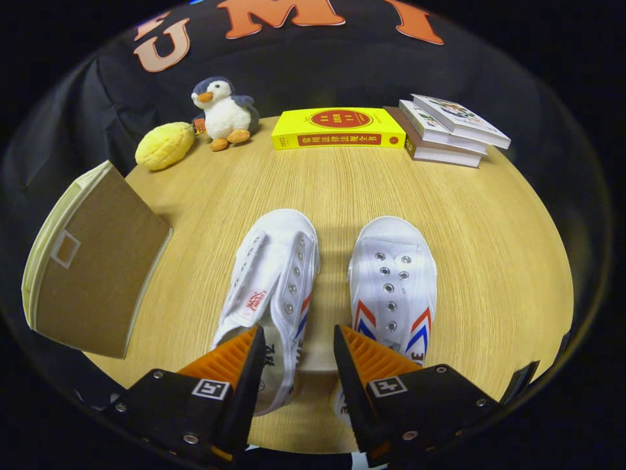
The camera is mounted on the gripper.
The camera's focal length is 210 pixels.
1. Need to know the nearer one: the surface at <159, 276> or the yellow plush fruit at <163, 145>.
surface at <159, 276>
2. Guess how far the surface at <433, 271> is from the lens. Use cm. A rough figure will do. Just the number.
17
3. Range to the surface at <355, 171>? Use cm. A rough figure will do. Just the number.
33
